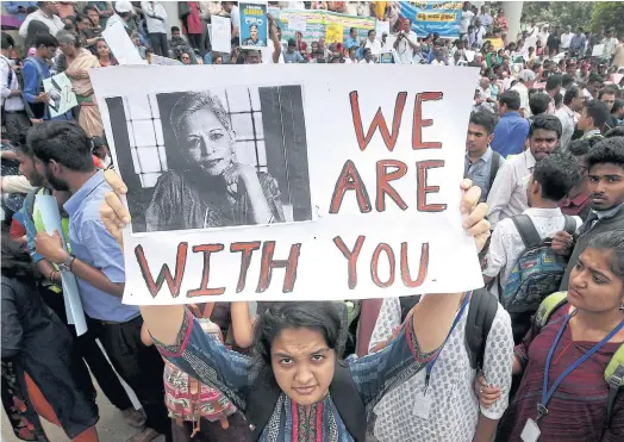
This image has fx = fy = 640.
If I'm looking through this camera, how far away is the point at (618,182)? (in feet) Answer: Close to 6.9 ft.
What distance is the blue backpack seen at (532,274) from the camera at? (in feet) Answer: Around 7.0 ft.
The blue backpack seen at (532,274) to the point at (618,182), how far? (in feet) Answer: Best guess: 1.3 ft.
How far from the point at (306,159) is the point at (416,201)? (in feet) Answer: Best guess: 0.7 ft.
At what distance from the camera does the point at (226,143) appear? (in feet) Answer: Around 4.0 ft.
